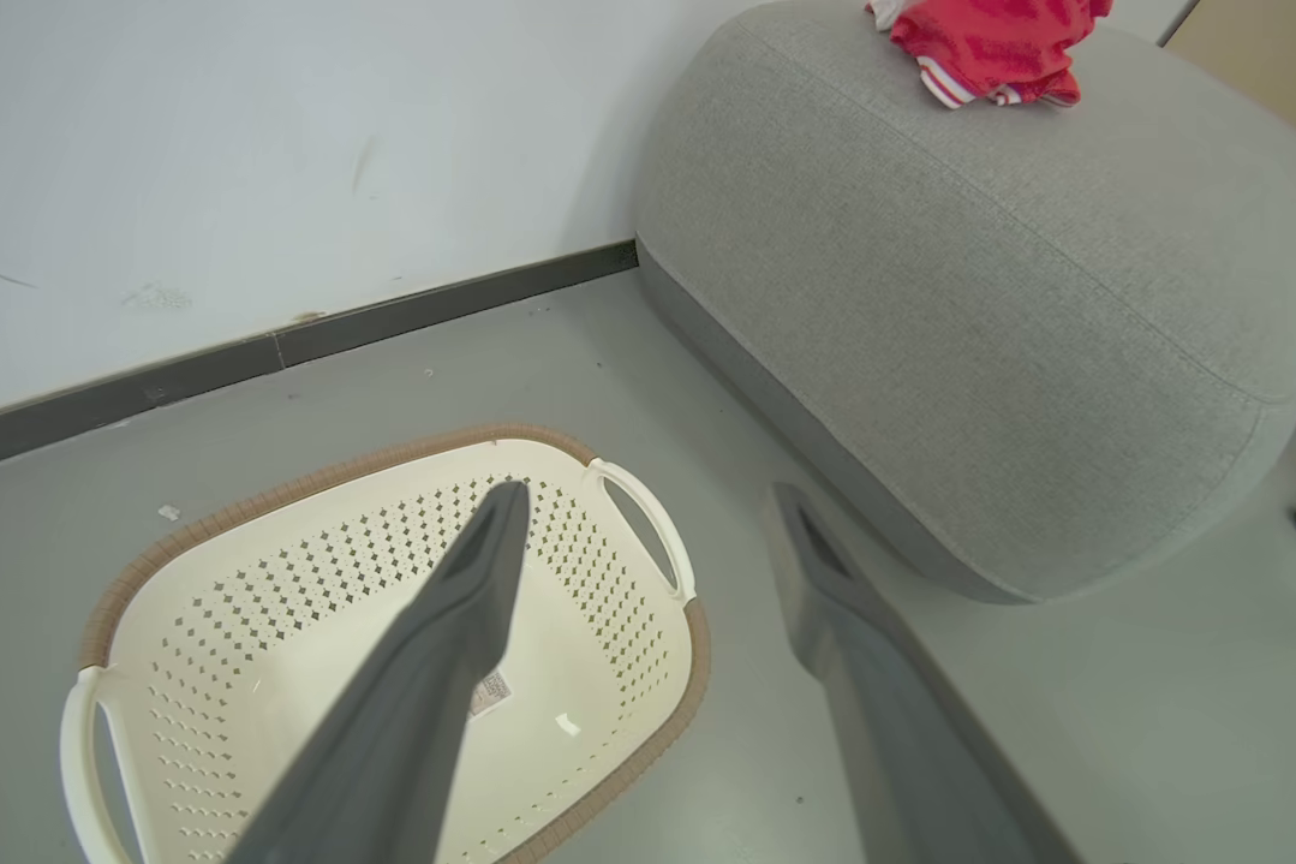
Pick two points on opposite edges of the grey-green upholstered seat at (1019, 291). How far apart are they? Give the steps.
Physical size: about 51.6 cm
Edges: (686, 69), (1275, 462)
Size in pixels = sqrt((1275 - 686)^2 + (462 - 69)^2) = 708 px
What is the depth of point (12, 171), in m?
0.317
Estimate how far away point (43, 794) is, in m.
0.327
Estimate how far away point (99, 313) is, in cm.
40.9
